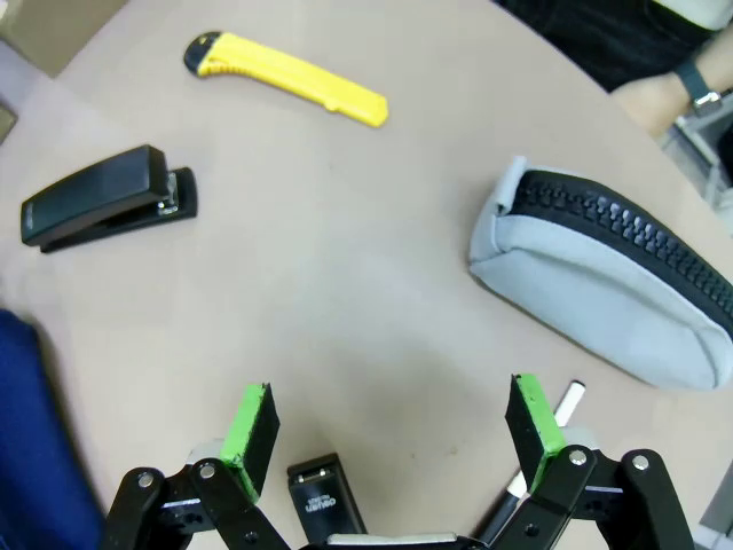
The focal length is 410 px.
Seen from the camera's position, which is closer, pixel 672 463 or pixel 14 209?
pixel 14 209

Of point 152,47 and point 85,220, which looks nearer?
point 85,220

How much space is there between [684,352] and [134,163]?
33.4 centimetres

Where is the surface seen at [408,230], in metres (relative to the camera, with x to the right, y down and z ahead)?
(0.025, -0.032, 0.256)

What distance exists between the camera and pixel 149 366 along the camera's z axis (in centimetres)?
22.8

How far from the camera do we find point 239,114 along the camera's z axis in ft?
0.82

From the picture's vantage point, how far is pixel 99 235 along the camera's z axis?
0.23 meters

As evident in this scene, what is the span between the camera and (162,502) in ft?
0.28

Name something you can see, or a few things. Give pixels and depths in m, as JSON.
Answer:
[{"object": "grey pencil case", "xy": [601, 285], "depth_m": 0.196}]

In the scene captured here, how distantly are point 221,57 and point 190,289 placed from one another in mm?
154

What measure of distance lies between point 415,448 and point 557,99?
0.906ft

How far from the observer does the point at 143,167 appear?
188mm

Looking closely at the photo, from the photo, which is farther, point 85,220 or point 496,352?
point 496,352

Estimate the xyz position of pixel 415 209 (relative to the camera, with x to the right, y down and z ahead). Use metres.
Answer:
(0.030, -0.046, 0.258)

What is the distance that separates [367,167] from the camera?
25.7 cm

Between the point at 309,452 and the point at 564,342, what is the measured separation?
0.18 m

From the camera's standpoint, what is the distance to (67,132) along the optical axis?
23.4cm

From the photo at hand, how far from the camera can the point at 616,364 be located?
263mm
